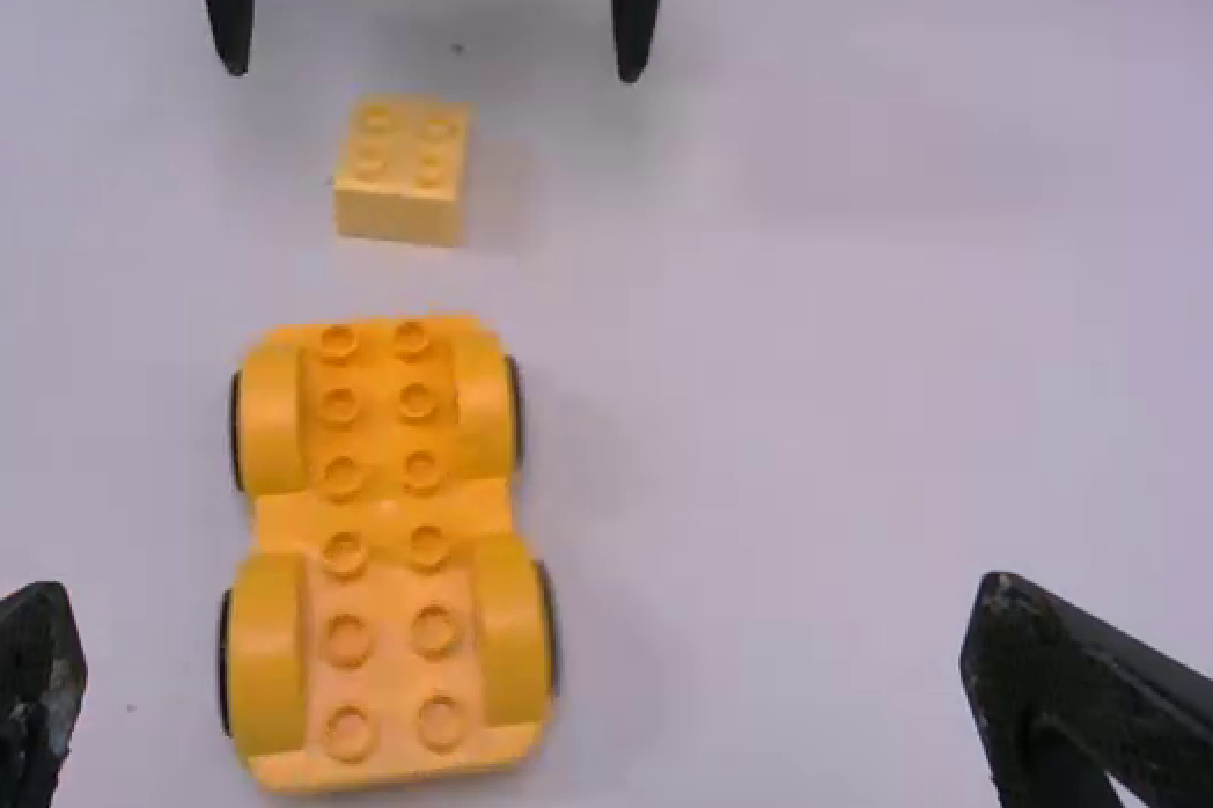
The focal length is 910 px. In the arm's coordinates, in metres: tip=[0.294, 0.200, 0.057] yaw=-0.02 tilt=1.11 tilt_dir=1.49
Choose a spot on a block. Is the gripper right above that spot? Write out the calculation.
Block: pixel (401, 177)
Spot straight below the gripper: (476, 770)
Error right in the image ≈ -0.024 m
Error up in the image ≈ 0.138 m
Image right, in the arm's axes = (cos(yaw), sin(yaw)) = (cos(-0.02), sin(-0.02)) = (1.000, -0.020)
Image up, in the arm's axes = (-sin(yaw), cos(yaw)) = (0.020, 1.000)
Move = error right * image right + error up * image up = -0.024 * (1.000, -0.020) + 0.138 * (0.020, 1.000) = (-0.021, 0.138) m
Target = tip + move = (0.294, 0.200) + (-0.021, 0.138) = (0.273, 0.338) m
Distance to move = sqrt((-0.021)^2 + 0.138^2) = 0.140 m
Lined up (within 0.02 m)? 0.140 >= 0.02, so no
